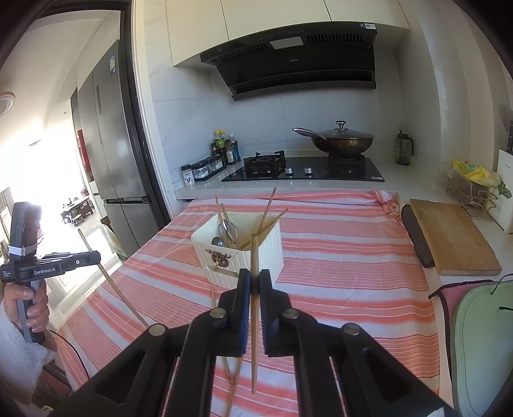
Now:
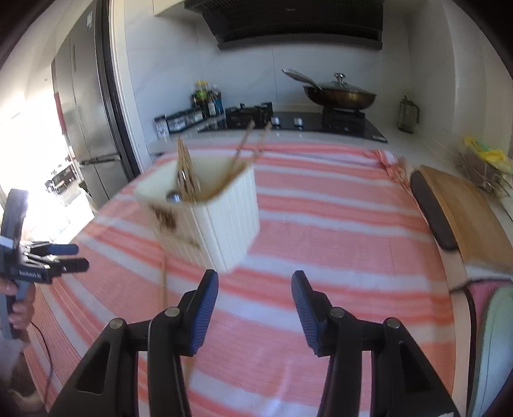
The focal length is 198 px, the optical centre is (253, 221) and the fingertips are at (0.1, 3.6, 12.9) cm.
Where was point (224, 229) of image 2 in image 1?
[262, 266]
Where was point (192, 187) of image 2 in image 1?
[231, 235]
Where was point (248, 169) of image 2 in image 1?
[275, 224]
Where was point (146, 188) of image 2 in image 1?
[198, 236]
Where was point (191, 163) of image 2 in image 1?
[228, 215]
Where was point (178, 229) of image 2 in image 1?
[228, 267]
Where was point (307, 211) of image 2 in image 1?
[319, 248]
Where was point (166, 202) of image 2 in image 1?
[216, 247]
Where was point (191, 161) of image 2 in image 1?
[227, 214]
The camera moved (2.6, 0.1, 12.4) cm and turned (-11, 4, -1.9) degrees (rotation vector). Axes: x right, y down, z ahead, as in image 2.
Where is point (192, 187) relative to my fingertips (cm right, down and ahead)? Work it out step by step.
Match in image 1: (231, 235)
Lens distortion: too large to triangulate
Depth ~ 32.0 cm
Right of the camera ~ -10.3 cm
Down from the camera ~ -5.9 cm
From the fingertips = (right, down, depth) - fingertips = (-10.3, -5.9, 32.0) - (0.1, 3.6, 12.9) = (-10.4, -9.5, 19.1) cm
Is that point where the fingertips would close? no
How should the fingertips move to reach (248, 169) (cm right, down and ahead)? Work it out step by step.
Match in image 1: (275, 224)
Lens distortion: too large to triangulate
Depth ~ 25.9 cm
Right of the camera ~ -0.7 cm
Down from the camera ~ -7.1 cm
From the fingertips = (right, down, depth) - fingertips = (-0.7, -7.1, 25.9) - (0.1, 3.6, 12.9) = (-0.8, -10.7, 13.0) cm
Is that point where the fingertips would close? no
